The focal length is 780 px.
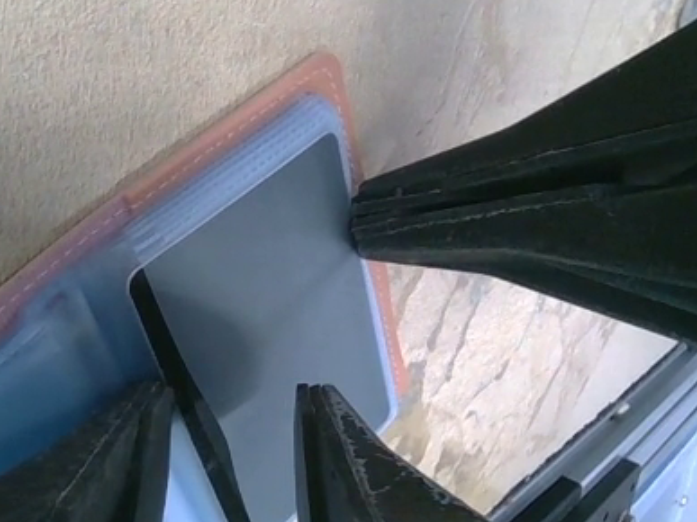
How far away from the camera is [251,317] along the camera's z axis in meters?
0.16

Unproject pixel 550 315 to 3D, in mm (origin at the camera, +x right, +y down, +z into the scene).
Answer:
(79, 22, 319)

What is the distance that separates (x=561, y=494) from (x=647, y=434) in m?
0.13

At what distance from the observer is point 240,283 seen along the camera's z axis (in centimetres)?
15.2

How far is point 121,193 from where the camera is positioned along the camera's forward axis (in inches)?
5.23

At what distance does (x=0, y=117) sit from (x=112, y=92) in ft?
0.07

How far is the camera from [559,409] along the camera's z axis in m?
0.37

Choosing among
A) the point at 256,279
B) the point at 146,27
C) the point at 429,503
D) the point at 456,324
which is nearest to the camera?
the point at 429,503

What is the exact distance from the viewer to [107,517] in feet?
0.34

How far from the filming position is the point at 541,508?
0.40 meters

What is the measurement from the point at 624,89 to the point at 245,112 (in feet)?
0.22

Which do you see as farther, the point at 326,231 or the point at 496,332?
the point at 496,332

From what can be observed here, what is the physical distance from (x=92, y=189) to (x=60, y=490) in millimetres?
58

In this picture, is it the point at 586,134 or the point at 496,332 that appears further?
the point at 496,332

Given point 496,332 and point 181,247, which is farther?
point 496,332

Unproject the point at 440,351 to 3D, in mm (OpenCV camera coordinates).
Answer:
(28, 29, 252)

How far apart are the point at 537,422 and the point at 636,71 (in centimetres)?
24.8

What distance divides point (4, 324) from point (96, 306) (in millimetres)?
16

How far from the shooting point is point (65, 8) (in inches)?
4.51

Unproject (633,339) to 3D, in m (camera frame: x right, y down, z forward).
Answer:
(0.149, 0.041, 0.428)

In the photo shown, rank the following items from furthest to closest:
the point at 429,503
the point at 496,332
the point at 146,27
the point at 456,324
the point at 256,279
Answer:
the point at 496,332, the point at 456,324, the point at 256,279, the point at 146,27, the point at 429,503

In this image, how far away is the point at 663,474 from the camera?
1.867 ft

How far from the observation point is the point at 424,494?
0.297ft
